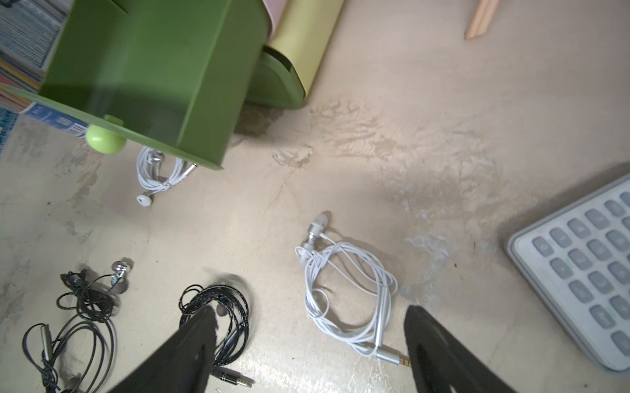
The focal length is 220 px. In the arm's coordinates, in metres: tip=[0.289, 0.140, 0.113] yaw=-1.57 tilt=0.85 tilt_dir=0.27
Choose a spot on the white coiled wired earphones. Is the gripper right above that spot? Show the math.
White coiled wired earphones: at (344, 292)
Spot straight below the gripper: (348, 301)
Gap right in the picture ≈ -0.002 m
Gap up in the picture ≈ 0.007 m
Picture right, in the arm's axes = (cos(yaw), sin(yaw)) = (cos(-1.57), sin(-1.57)) = (0.001, -1.000)
Picture up, in the arm's axes = (-sin(yaw), cos(yaw)) = (1.000, 0.001)
Move = gap right · picture right + gap up · picture up = -0.002 · (0.001, -1.000) + 0.007 · (1.000, 0.001) = (0.007, 0.002) m
Goal = tip + move = (0.289, 0.140) + (0.007, 0.002) = (0.296, 0.142) m
Length of the move = √(0.007² + 0.002²) = 0.007 m
Lined up (within 0.02 m)? 0.007 < 0.02, so yes
